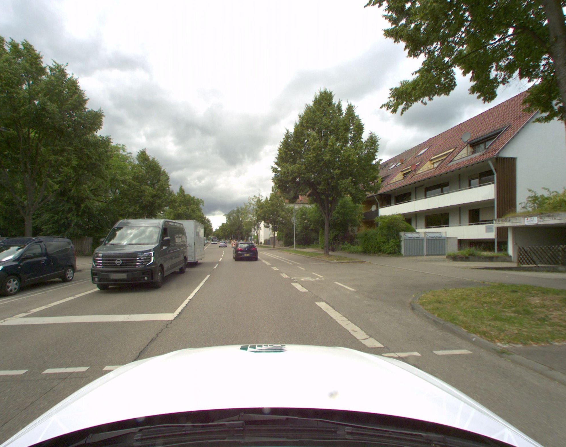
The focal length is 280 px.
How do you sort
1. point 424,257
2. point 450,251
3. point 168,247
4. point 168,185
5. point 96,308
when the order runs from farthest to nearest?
point 168,185
point 450,251
point 424,257
point 168,247
point 96,308

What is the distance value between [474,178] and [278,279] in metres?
21.6

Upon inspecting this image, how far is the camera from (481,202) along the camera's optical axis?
74.9 ft

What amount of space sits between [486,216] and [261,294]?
2268 cm

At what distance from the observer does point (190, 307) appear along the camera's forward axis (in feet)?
20.8

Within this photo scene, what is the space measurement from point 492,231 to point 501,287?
15845 mm

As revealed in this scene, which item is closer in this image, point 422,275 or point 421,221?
point 422,275

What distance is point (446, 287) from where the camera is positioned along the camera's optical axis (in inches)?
321

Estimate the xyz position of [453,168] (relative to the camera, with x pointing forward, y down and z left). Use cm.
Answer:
(2379, -427, -1345)

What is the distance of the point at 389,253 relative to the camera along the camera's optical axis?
64.8ft

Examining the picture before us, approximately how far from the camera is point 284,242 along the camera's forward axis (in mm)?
52459

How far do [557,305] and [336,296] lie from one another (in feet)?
13.7

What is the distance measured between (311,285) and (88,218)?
27.2m

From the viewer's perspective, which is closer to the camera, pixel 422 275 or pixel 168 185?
pixel 422 275

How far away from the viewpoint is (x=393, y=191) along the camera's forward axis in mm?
33308

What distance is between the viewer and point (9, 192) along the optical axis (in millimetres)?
11690

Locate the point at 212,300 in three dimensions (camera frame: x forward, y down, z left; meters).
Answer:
(7.05, 1.99, 1.86)

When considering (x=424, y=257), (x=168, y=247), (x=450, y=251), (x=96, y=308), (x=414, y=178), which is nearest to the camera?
(x=96, y=308)

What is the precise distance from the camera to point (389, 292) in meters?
7.93

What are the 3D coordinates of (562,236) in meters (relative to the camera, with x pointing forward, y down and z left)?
(19.16, 0.92, -17.52)

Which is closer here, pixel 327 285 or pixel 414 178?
pixel 327 285

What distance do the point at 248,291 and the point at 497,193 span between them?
2033 cm

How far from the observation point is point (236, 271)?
1387 cm
